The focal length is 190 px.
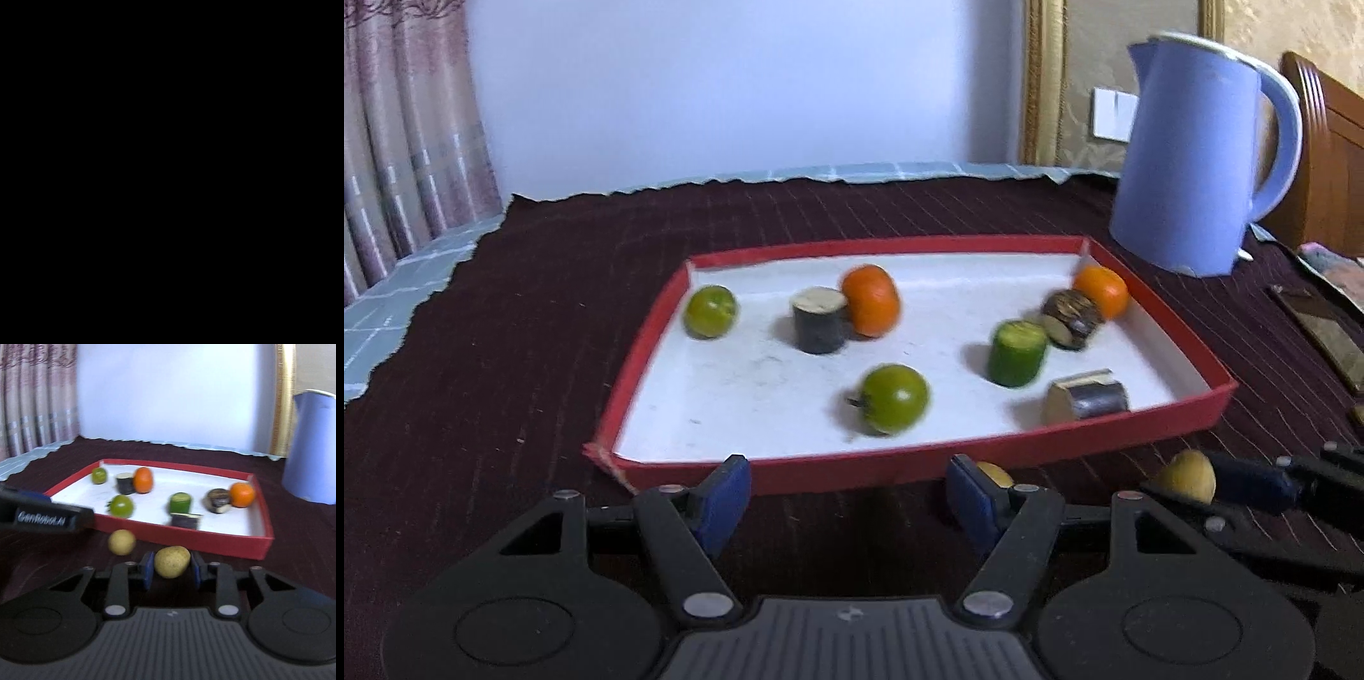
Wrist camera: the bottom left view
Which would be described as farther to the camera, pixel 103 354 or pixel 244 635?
pixel 103 354

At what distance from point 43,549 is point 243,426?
881mm

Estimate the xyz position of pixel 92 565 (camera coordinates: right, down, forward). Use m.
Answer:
(-0.082, 0.058, 0.192)

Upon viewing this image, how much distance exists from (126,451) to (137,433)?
524 millimetres

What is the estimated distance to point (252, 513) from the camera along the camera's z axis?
26.4cm

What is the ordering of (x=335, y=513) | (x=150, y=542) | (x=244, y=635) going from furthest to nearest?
(x=335, y=513) → (x=150, y=542) → (x=244, y=635)

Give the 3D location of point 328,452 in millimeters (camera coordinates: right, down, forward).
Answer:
(302, -112, 256)

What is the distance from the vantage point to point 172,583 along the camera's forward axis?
0.567ft

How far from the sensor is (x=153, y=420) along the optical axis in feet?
3.103

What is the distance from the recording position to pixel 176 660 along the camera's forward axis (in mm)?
37

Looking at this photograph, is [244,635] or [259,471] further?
[259,471]

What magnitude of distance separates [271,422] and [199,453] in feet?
1.524

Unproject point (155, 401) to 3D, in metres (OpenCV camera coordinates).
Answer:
(-0.068, -0.577, 0.883)

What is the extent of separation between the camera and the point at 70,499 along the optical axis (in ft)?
1.008

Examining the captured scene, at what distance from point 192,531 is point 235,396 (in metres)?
0.805

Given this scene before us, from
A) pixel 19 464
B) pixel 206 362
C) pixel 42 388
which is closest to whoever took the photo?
pixel 19 464

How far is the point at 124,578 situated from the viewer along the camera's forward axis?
0.081m

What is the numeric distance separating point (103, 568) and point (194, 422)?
2.834 feet

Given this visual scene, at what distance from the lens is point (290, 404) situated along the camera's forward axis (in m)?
0.543

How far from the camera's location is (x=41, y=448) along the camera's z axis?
0.732 m

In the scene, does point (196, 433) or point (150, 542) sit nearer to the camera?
point (150, 542)

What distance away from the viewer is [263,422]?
0.723 m

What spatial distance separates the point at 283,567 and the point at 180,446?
0.554m
